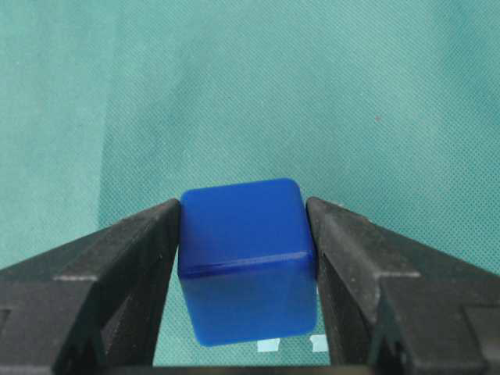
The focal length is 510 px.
Question: Width of the blue block please. Report lengths in cm. Leave out the unit.
Answer: 3.7

Question: How far away from the viewer does the blue block sit (cm)? Leave out the unit.
Answer: 13.6

